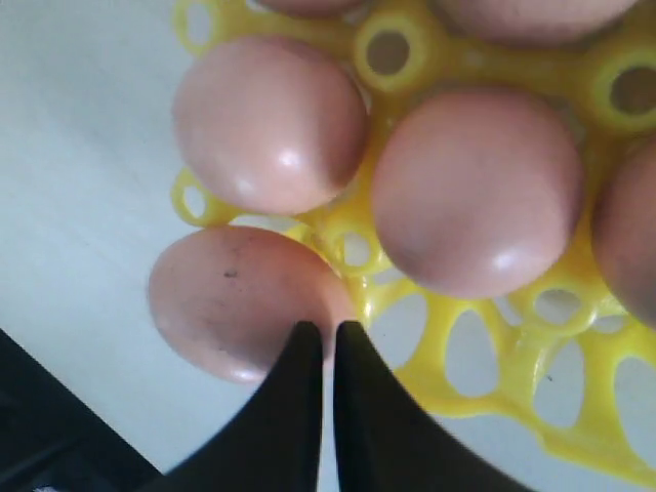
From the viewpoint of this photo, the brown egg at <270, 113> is 101 millimeters away.
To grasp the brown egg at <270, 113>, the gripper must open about 43 millimeters.
